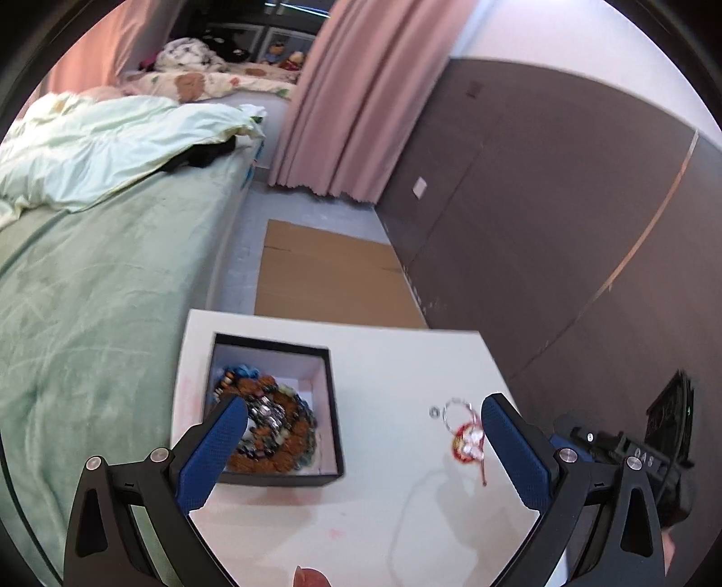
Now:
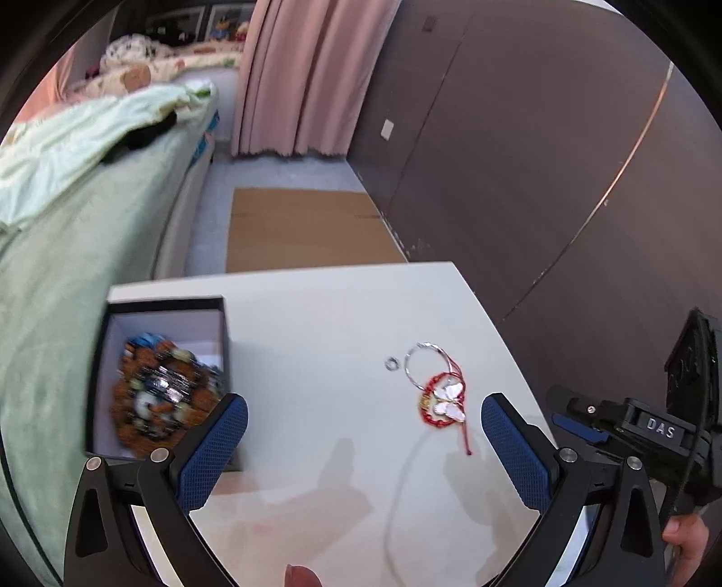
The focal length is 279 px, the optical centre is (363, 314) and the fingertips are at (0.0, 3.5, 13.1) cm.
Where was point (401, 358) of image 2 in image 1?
[441, 409]
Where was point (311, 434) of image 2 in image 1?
[376, 462]
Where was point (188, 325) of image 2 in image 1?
[288, 365]
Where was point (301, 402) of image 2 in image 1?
[369, 436]
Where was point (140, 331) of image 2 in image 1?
[239, 362]
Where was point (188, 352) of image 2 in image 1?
[290, 388]
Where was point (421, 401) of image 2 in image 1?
[453, 443]
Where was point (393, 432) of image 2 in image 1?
[434, 464]
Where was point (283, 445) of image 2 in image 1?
[356, 468]
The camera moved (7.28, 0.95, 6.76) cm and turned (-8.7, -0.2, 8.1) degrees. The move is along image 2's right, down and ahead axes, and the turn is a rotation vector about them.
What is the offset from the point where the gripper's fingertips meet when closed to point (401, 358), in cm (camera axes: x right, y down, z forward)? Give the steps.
In image 1: (441, 409)
Lens distortion: too large to triangulate
Depth ≈ 26.8 cm
Right of the camera ≈ 3.8 cm
Down from the camera ≈ 4.3 cm
From the fingertips = (right, down, depth) - fingertips = (3.8, 4.3, 26.8) - (0.0, 3.5, 13.1) = (3.8, 0.8, 13.7) cm
Between the fingers? no
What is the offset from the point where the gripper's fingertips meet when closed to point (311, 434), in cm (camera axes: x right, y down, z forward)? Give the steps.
In image 1: (376, 462)
Lens distortion: too large to triangulate
Depth ≈ 20.0 cm
Right of the camera ≈ -4.0 cm
Down from the camera ≈ 9.4 cm
From the fingertips = (right, down, depth) - fingertips = (-4.0, 9.4, 20.0) - (0.0, 3.5, 13.1) = (-4.0, 5.9, 6.9) cm
Between the fingers? no
